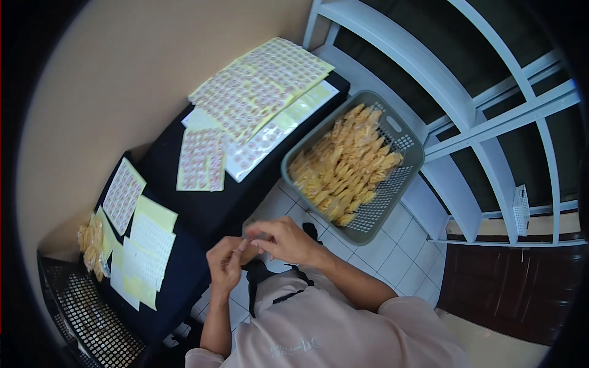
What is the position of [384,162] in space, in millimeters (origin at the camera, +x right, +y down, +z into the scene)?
(373, -145, 820)

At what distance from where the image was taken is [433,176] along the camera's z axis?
1.012 meters

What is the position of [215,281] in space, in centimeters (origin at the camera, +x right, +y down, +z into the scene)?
(-17.1, 16.9, 30.5)

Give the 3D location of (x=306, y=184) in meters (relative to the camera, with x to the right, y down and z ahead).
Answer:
(0.005, -0.034, 0.730)

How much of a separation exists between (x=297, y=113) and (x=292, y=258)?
1.563ft

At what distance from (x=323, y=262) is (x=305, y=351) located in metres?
0.163

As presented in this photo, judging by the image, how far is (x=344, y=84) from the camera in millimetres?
647

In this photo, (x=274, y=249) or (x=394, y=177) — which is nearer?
(x=274, y=249)

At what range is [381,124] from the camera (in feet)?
2.709

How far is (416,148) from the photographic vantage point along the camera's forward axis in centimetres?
75.8

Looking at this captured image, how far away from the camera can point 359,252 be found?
1442mm

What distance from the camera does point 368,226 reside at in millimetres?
719

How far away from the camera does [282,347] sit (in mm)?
180

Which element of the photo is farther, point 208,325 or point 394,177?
point 394,177

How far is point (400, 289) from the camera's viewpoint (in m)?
1.467

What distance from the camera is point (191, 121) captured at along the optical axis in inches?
20.98

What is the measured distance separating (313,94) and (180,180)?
0.539 m

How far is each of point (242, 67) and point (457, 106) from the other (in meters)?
0.880

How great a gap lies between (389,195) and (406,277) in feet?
3.989

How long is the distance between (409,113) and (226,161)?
1093 millimetres
